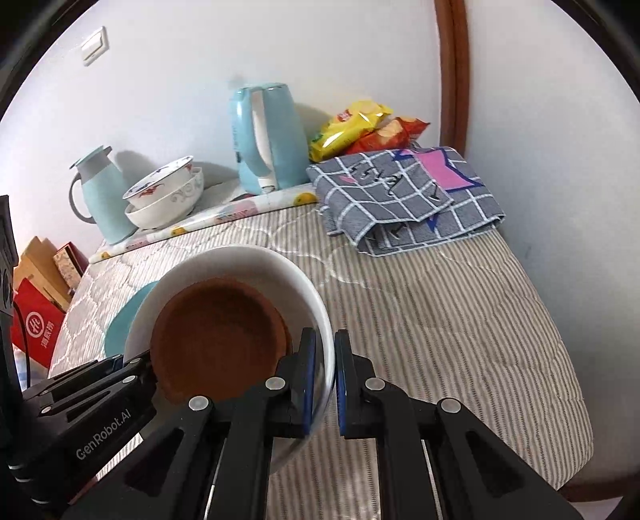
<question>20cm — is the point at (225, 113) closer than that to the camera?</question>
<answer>no</answer>
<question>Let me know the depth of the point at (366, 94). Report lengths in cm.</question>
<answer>43.8cm</answer>
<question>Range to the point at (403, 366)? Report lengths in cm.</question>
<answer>21.6cm</answer>
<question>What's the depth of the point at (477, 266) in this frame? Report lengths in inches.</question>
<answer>11.1in</answer>
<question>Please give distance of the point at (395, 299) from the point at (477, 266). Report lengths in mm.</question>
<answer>130mm</answer>
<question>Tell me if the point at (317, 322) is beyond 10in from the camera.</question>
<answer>no</answer>
